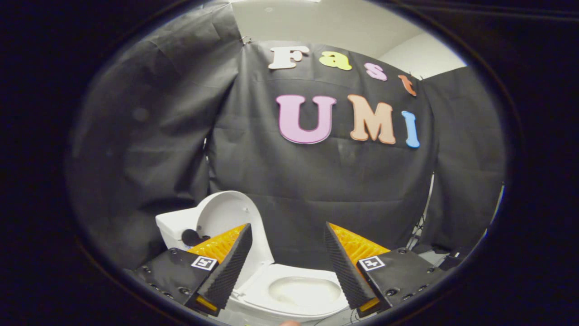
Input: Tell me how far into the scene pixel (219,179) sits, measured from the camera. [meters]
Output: 0.69 m
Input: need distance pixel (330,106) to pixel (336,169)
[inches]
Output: 16 in
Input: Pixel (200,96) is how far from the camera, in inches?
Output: 20 in
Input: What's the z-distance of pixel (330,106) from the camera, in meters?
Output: 0.72 m
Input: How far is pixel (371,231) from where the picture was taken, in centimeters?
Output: 71 cm
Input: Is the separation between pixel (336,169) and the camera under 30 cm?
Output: nope
